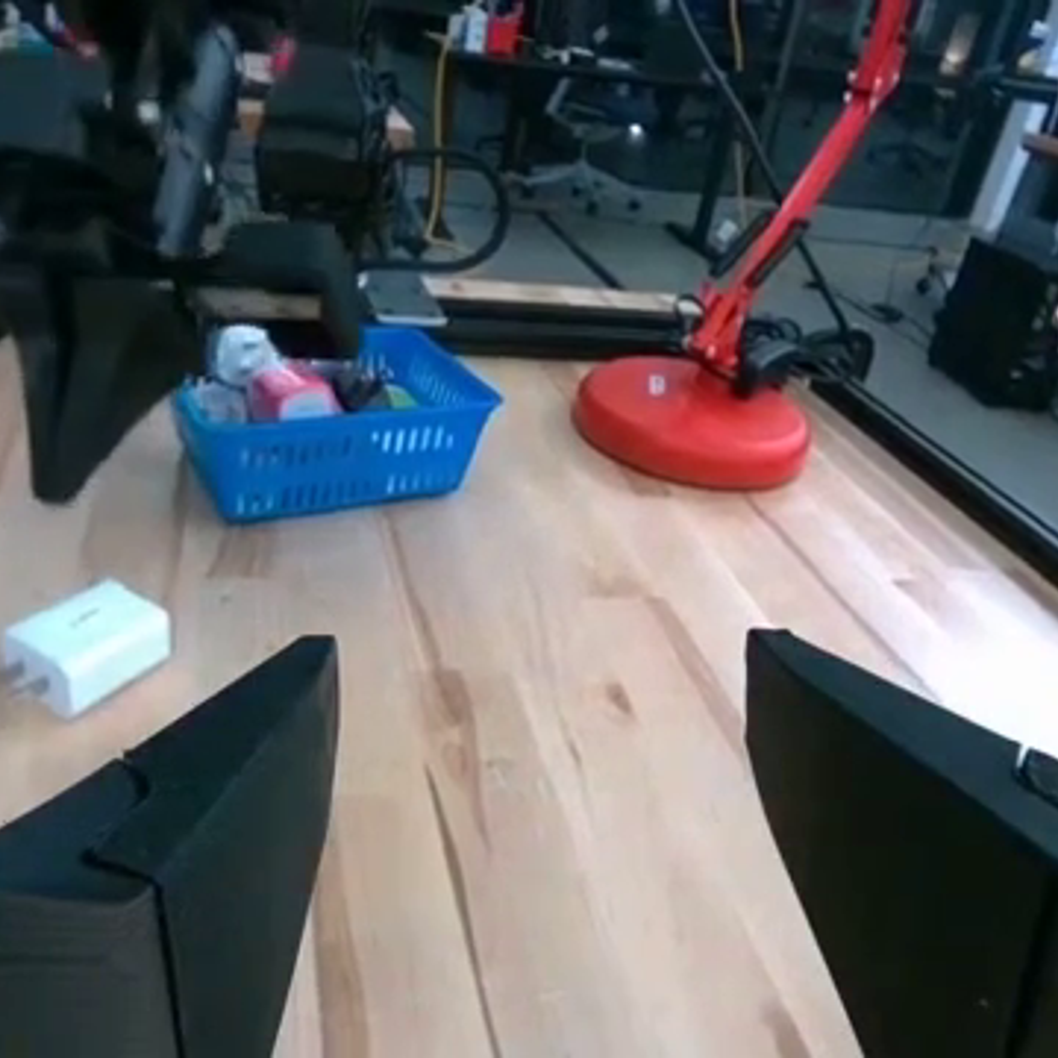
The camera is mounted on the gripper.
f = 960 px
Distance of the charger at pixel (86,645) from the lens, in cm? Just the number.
33.3
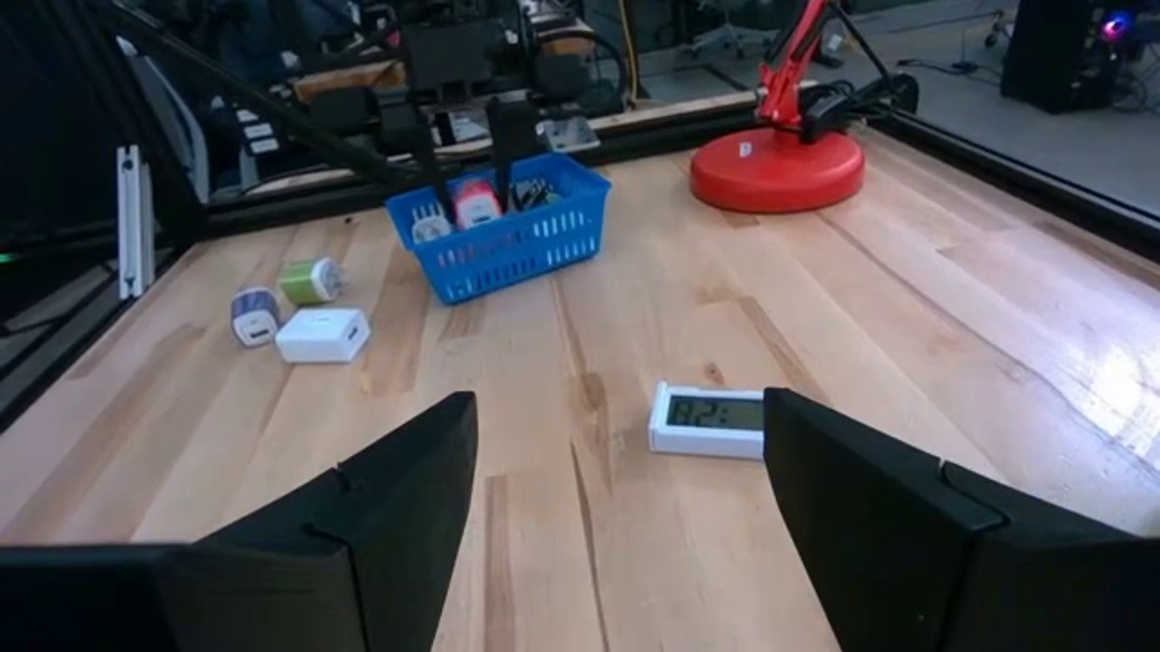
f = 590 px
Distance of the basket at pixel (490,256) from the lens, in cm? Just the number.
41.4
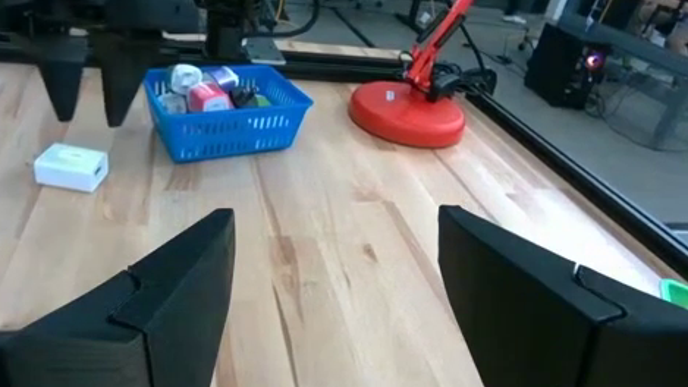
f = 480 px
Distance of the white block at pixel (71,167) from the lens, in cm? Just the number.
38.8
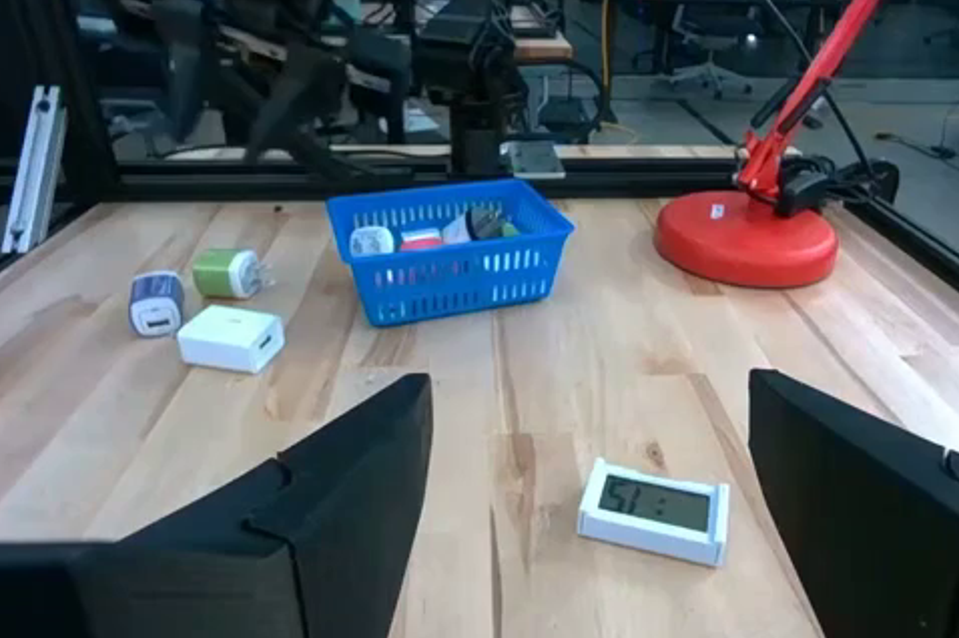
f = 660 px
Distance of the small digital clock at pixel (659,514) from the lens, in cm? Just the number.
28.0
